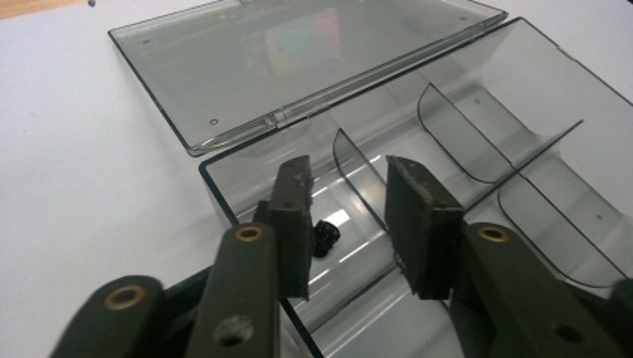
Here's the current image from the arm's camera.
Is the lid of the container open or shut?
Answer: Open
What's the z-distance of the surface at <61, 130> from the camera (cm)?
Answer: 15.1
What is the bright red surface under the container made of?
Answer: The surface isn't red; it's whitish
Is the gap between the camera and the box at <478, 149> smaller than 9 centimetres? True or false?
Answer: false
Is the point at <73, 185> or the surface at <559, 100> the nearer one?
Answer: point at <73, 185>
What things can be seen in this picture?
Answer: A plastic container, a small black object, gripper jaws
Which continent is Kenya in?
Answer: Kenya is in Africa.
